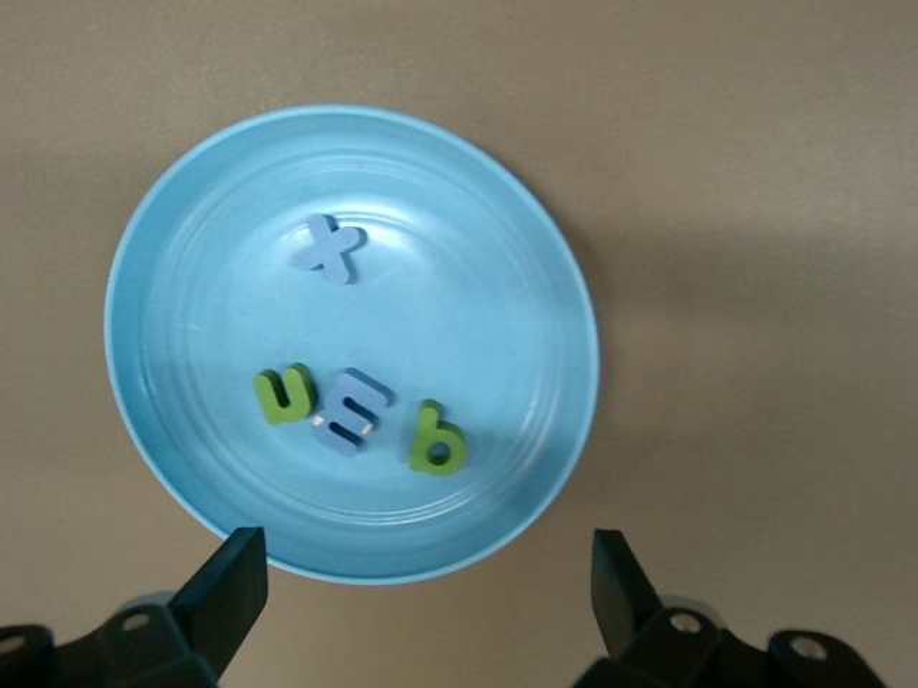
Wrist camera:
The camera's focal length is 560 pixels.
Relative to where the gripper currently aims, the blue plate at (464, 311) lies 10 millimetres to the right and 72 millimetres up.
Only counting the approach direction, the blue plate is forward of the fingertip plane by 76 millimetres.
